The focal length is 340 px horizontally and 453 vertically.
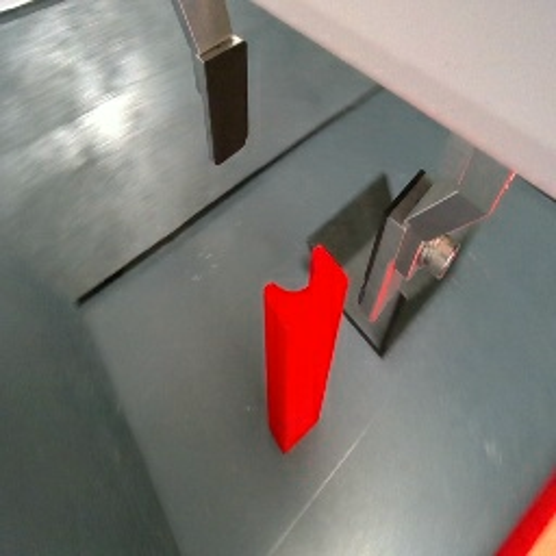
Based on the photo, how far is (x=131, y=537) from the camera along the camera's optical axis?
0.226 metres

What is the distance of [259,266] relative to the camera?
36.8cm

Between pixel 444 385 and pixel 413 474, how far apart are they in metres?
0.070

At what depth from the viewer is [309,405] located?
0.243 m

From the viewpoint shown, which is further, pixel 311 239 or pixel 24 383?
pixel 311 239

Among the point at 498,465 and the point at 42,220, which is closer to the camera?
the point at 498,465

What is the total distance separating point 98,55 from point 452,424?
428 millimetres

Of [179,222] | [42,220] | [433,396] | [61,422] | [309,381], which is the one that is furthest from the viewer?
[179,222]

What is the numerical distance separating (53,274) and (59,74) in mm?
146

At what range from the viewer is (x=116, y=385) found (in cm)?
30.6

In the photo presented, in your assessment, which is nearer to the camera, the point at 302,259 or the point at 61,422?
the point at 61,422

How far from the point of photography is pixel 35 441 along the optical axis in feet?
0.735

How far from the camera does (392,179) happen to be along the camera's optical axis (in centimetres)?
42.9

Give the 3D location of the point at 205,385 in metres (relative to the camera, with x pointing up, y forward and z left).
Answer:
(-0.071, 0.306, 0.060)

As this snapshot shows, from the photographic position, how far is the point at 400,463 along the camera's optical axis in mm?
275

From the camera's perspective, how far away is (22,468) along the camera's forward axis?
0.685 feet

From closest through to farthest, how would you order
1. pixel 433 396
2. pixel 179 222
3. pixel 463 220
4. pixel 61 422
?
pixel 463 220 < pixel 61 422 < pixel 433 396 < pixel 179 222

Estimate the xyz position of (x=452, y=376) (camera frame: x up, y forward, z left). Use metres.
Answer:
(-0.066, 0.308, -0.165)

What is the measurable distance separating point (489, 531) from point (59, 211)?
1.390 feet

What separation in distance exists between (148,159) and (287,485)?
28.1cm

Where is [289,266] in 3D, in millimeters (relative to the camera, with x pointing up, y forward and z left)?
(12, 367, -20)

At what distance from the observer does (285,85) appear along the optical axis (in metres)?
0.442

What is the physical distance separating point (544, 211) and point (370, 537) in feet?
1.172
